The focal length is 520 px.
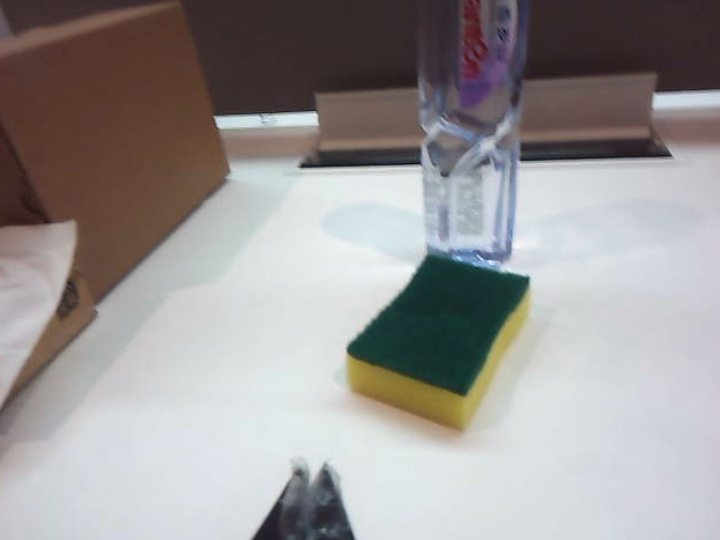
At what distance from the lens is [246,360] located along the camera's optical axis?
322mm

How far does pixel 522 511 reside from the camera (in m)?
0.22

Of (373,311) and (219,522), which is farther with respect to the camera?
(373,311)

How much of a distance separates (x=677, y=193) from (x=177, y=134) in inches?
17.01

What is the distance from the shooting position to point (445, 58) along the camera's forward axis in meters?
0.29

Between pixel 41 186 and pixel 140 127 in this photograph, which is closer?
pixel 41 186

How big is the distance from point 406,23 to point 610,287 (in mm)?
389

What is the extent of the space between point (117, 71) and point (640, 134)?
1.638ft

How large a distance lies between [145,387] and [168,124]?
250 millimetres

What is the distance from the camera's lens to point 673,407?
0.842ft

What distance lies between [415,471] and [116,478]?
14.7 centimetres

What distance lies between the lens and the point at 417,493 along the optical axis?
0.770 ft

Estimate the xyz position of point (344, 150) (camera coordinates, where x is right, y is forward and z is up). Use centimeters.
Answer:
(-1.8, 61.4, 13.9)

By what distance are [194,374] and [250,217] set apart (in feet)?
0.66

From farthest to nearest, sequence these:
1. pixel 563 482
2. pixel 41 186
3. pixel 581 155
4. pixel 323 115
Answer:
pixel 323 115, pixel 581 155, pixel 41 186, pixel 563 482

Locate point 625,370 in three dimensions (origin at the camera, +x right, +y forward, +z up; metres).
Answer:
(0.142, 0.280, -0.054)

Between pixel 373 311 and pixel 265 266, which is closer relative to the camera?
pixel 373 311

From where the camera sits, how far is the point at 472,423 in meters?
0.26

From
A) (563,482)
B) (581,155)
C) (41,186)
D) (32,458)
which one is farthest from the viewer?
(581,155)

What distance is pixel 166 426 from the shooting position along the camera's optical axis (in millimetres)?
286

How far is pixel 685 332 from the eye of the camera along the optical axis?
0.30 metres

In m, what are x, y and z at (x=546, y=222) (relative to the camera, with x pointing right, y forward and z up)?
(0.149, 0.420, 0.038)

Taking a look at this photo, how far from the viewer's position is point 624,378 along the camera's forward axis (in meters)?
0.28
